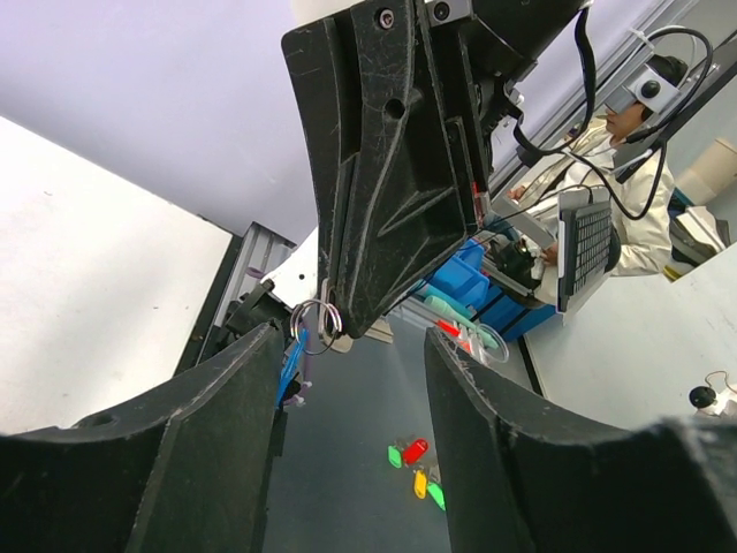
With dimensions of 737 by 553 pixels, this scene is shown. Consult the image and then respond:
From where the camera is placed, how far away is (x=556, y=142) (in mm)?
685

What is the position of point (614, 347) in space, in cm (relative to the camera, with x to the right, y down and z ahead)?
(130.7, 34.5, 236.6)

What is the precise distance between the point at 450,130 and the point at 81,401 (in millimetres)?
488

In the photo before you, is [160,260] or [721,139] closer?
[160,260]

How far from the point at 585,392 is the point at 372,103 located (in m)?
2.597

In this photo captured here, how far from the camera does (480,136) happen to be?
19.5 cm

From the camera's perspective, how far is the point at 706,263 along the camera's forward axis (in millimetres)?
2162

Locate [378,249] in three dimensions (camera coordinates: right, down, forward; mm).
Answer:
(4, -11, 161)

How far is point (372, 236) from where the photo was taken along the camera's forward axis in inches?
6.16

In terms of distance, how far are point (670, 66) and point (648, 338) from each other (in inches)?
78.23

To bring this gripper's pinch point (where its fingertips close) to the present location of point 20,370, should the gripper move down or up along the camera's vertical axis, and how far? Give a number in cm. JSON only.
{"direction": "down", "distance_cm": 7.5}

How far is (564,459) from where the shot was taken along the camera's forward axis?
4.5 centimetres

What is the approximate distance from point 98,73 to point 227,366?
748 mm

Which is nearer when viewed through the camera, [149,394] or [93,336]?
[149,394]

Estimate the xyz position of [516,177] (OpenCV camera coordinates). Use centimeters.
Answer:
(24.1, -16.6, 72.4)

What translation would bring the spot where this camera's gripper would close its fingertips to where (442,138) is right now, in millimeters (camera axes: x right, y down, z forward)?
(35, -74, 30)

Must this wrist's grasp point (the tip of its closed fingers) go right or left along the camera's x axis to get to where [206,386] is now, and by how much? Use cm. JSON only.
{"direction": "left", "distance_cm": 2.8}

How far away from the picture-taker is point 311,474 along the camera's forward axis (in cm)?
58.5

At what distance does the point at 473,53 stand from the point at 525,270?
1.352 metres

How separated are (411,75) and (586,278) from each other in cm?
64.9

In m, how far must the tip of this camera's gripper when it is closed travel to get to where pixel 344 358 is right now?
0.623

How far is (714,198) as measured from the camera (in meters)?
2.468

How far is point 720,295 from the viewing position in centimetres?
204.8

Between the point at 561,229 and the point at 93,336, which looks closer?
the point at 93,336

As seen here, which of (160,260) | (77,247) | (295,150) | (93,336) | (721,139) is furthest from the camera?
(721,139)

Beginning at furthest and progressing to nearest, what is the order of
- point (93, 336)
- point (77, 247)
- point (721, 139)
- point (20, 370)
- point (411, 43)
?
point (721, 139)
point (77, 247)
point (93, 336)
point (20, 370)
point (411, 43)

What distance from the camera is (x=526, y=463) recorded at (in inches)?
2.18
